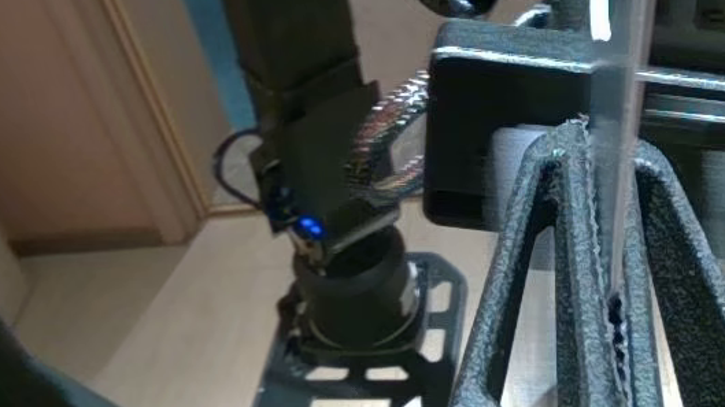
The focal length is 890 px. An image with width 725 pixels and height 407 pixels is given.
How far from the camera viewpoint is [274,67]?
0.50 meters

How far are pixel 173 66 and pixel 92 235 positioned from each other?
0.36m

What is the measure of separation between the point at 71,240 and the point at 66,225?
0.124ft

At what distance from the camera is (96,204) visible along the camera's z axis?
5.629 ft

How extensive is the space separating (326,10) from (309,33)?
1.6cm

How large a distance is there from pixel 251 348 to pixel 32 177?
54.3 cm

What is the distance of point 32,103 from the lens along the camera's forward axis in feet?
5.22

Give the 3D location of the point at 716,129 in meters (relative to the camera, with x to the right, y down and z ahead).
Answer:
(0.078, -0.016, 0.186)

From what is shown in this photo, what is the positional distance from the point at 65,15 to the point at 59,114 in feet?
0.64

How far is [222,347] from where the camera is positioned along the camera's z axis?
1488mm

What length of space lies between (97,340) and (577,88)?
1.51m

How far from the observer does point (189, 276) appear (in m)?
1.66

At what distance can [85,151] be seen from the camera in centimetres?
163.8

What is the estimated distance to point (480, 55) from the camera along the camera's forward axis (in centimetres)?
18.9

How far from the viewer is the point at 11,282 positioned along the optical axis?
67.75 inches

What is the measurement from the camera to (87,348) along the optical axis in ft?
5.19

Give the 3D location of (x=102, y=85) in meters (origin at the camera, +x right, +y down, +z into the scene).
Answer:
(-0.421, -0.194, 1.541)

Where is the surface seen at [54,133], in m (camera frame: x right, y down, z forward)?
(-0.521, -0.120, 1.622)
